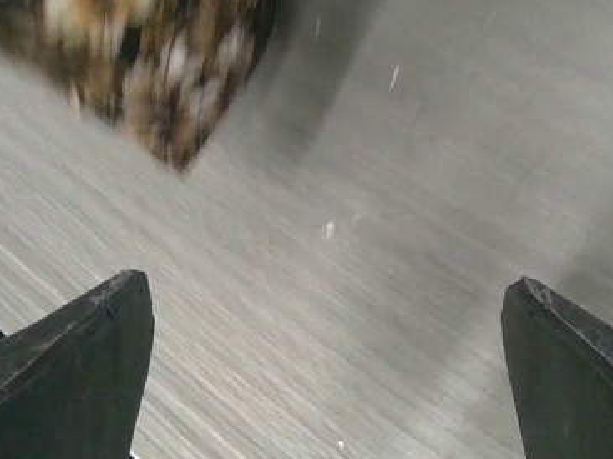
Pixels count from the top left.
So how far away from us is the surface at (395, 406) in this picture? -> The depth is 23.5 cm.
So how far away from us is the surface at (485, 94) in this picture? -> The depth is 22.6 cm.
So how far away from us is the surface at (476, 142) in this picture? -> The depth is 22.7 cm.
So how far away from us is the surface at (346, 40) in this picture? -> The depth is 24.7 cm.
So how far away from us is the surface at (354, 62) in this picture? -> The depth is 24.6 cm.
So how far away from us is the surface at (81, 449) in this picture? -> The depth is 11.1 cm.
